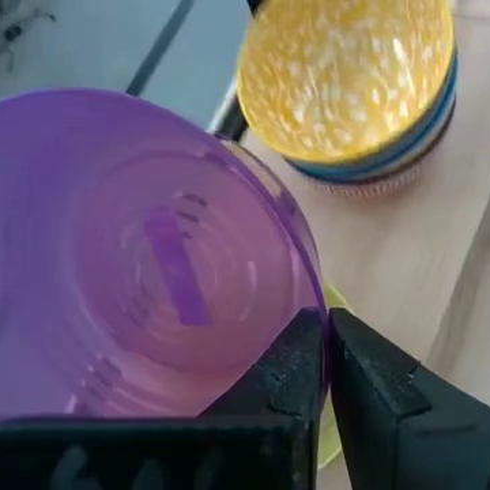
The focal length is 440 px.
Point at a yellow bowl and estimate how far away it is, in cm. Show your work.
Location: (345, 60)
Edge pixels: (237, 82), (441, 82)
Apparent size = 441 − 237 = 204 px
Real size ≈ 10.8 cm
Depth = focal length × real size ÷ apparent size = 440 × 10.8 ÷ 204 = 23.3 cm
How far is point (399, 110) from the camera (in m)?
0.218
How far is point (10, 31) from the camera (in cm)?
193.2
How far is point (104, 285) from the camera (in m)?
0.143
